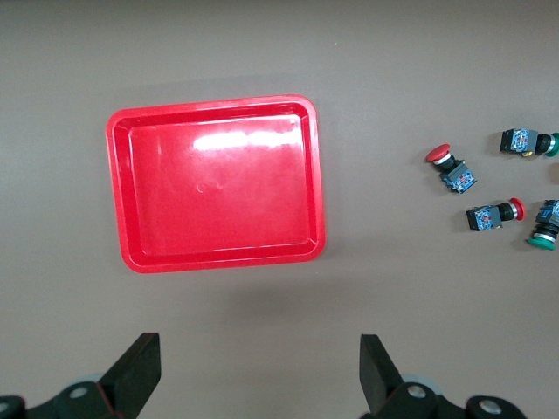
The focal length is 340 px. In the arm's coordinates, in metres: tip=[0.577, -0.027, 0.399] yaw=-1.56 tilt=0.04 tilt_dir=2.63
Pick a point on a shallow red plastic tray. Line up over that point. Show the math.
Shallow red plastic tray: pixel (218, 187)
Where the gripper would land: (281, 220)
Gap right in the picture ≈ -0.103 m
Gap up in the picture ≈ 0.057 m
Picture right, in the arm's axes = (cos(yaw), sin(yaw)) = (cos(-1.56), sin(-1.56)) = (0.011, -1.000)
Picture up, in the arm's axes = (-sin(yaw), cos(yaw)) = (1.000, 0.011)
Move = gap right × picture right + gap up × picture up = -0.103 × (0.011, -1.000) + 0.057 × (1.000, 0.011) = (0.056, 0.104) m
Goal = tip + move = (0.577, -0.027) + (0.056, 0.104) = (0.633, 0.077) m
Distance to move = √(0.056² + 0.104²) = 0.118 m
Lined up before moving (within 0.02 m)? 0.118 ≥ 0.02, so no
